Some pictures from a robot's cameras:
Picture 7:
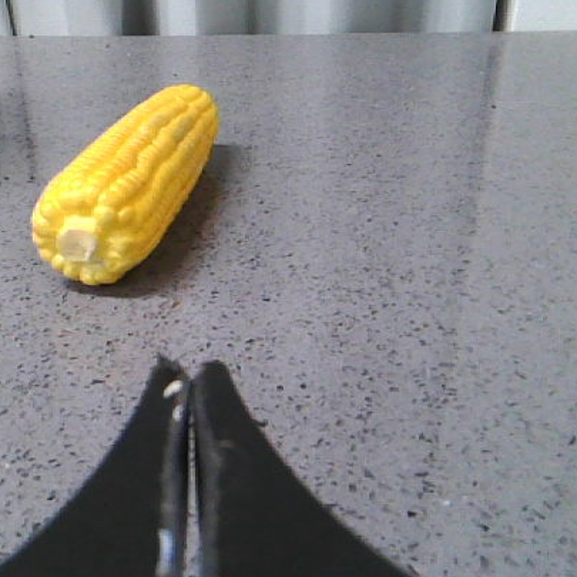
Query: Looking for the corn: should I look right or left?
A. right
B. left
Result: B
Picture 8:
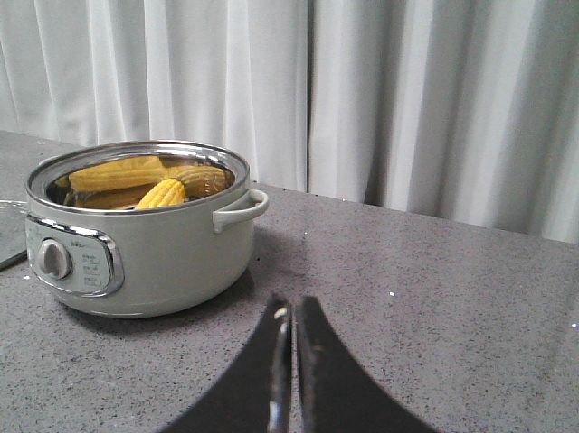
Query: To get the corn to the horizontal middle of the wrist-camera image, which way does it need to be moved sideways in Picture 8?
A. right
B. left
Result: A
